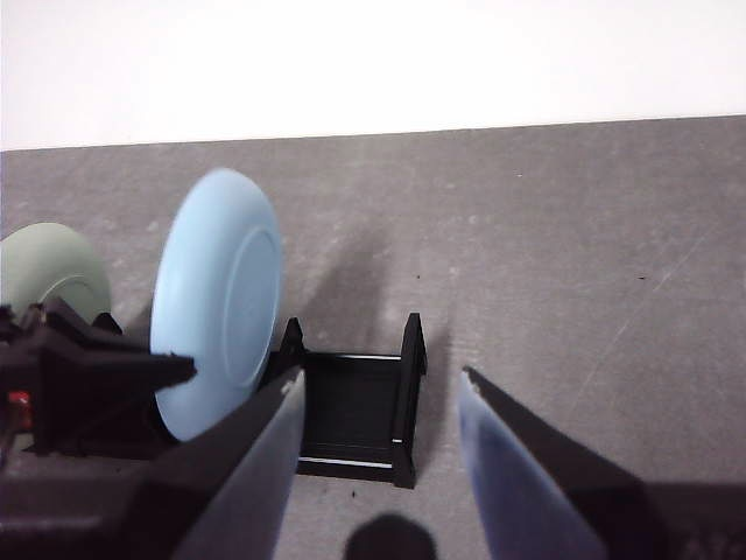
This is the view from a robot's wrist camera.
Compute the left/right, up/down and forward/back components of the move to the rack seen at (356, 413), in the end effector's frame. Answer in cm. Left: 2.3 cm / down: 20.9 cm / forward: 27.7 cm
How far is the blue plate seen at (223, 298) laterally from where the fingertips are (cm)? Left: 10.0 cm
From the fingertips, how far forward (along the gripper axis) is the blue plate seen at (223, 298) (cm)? Approximately 19.2 cm
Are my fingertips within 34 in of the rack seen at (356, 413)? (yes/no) Yes
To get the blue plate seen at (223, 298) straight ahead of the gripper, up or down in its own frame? Down
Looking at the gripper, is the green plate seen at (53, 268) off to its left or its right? Left
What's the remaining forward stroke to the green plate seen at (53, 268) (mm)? Approximately 275 mm
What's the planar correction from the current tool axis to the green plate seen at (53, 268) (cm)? Left: 25.8 cm / down: 7.1 cm
